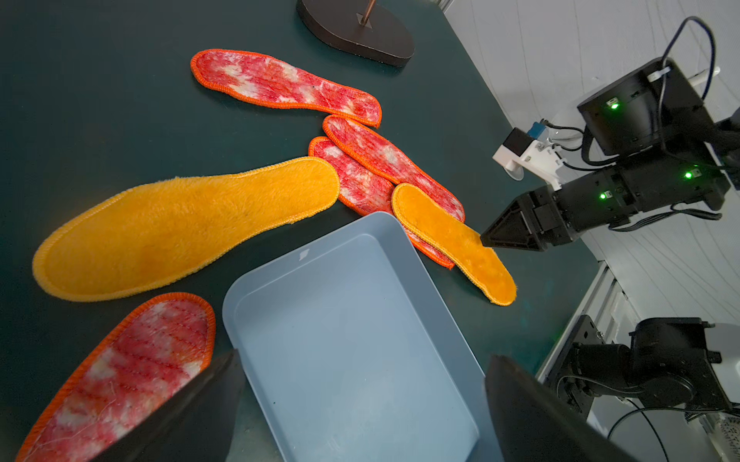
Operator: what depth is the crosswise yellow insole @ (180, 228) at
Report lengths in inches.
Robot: I'd estimate 8.4 in.
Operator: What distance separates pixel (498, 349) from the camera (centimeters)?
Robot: It's roughly 34.1 cm from the lens.
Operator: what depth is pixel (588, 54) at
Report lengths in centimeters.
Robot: It's about 51.4 cm away.
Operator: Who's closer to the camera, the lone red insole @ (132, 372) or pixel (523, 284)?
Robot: The lone red insole @ (132, 372) is nearer the lens.
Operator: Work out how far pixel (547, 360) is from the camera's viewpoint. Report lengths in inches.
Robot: 14.9 in.
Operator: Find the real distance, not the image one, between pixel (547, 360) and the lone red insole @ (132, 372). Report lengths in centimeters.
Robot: It comes to 47.9 cm.
